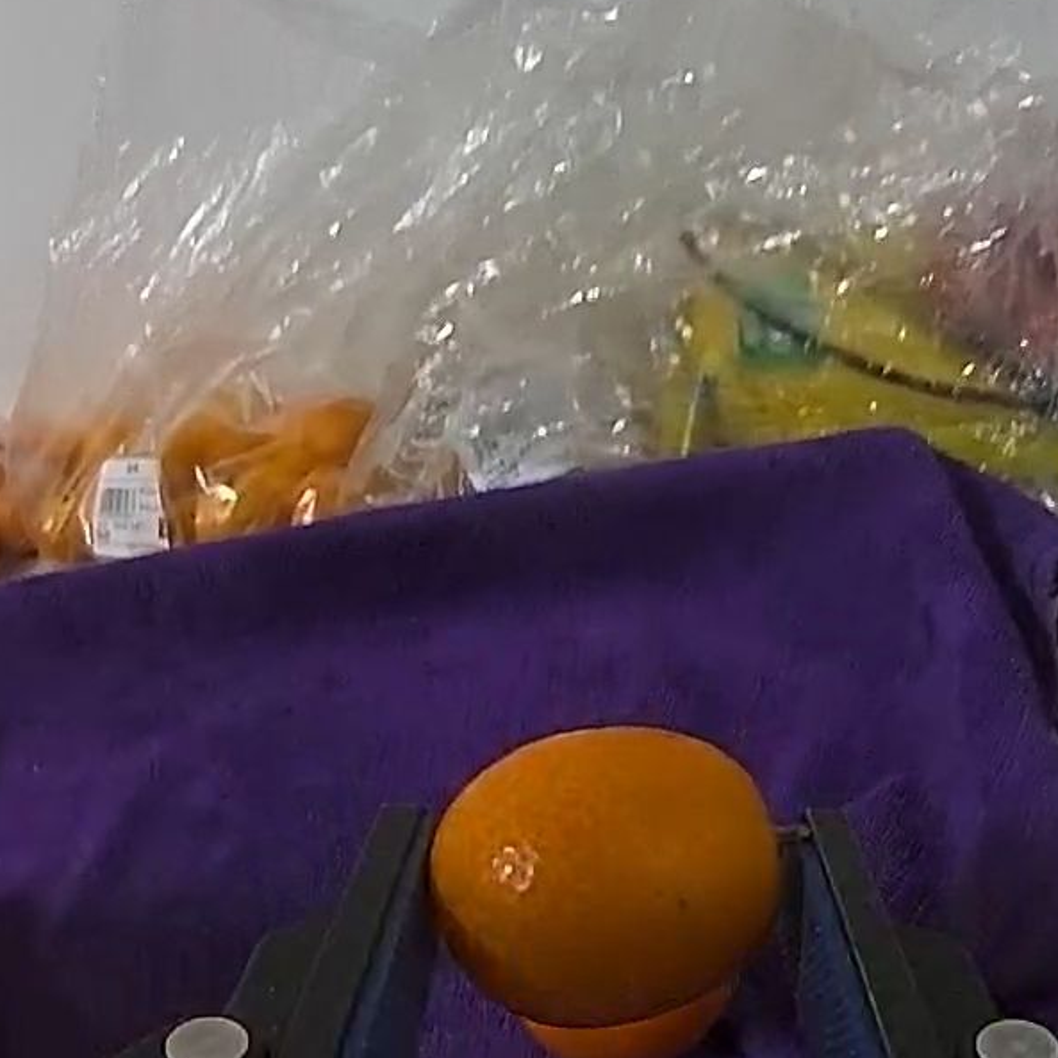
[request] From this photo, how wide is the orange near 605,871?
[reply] 1.4 in
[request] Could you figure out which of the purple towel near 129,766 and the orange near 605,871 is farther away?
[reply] the purple towel
